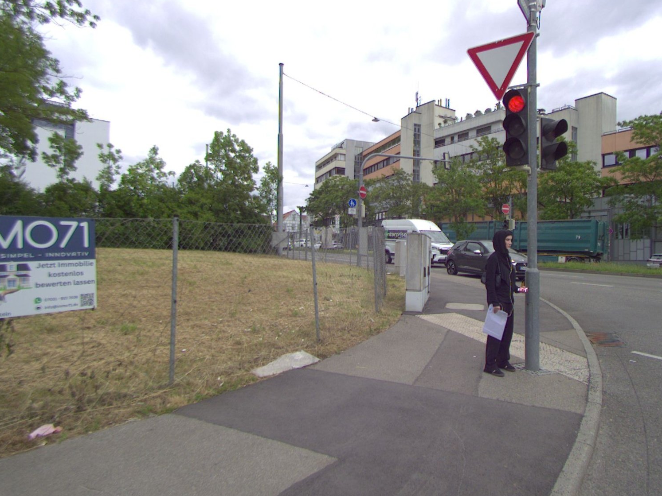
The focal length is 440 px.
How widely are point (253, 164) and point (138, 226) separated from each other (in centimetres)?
748

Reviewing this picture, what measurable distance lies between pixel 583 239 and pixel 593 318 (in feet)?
88.9

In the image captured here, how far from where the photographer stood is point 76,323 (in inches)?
218

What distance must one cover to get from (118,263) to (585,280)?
47.4ft

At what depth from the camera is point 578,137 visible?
53.3 m

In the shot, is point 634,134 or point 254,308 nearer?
point 254,308

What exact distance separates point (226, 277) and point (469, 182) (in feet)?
84.2

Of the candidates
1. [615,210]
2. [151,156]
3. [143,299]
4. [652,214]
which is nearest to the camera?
[143,299]

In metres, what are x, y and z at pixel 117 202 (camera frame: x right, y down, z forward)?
(-10.51, -2.18, 22.50)

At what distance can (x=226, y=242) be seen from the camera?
23.9 metres

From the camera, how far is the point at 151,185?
2334cm

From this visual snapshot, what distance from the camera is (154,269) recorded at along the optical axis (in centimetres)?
974

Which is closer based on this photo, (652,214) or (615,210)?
(652,214)

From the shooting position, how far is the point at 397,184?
7282cm

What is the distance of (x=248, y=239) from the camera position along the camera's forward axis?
24.8 metres

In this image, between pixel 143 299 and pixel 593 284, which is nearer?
pixel 143 299

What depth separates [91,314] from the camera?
232 inches

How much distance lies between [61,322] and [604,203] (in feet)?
181

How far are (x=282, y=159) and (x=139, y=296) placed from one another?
68.4 ft

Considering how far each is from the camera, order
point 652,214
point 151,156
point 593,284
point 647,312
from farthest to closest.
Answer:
point 652,214, point 151,156, point 593,284, point 647,312

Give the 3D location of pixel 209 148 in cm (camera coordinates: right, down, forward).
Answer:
(-728, -579, 2707)

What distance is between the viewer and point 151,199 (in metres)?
23.3

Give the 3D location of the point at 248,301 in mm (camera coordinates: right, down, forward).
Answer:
(-1436, 900, 7780)
